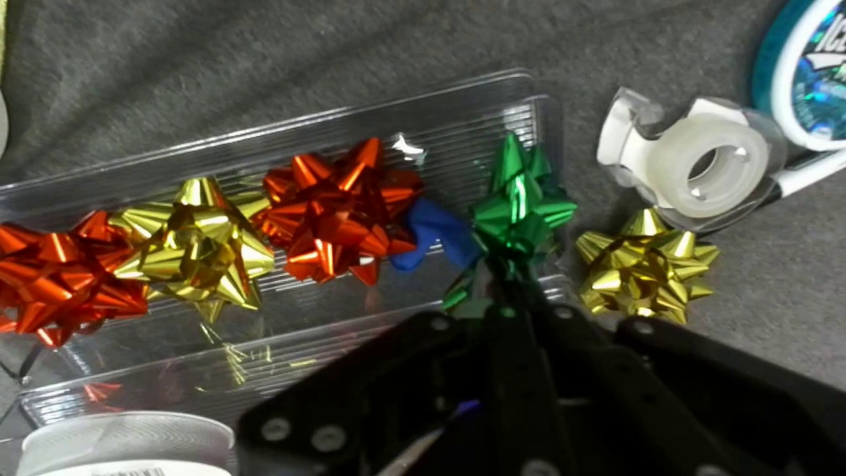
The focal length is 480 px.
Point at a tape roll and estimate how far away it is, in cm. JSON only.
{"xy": [703, 196], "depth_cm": 21.7}
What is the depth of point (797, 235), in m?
0.261
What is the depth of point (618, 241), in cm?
23.1
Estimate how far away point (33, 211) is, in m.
0.208
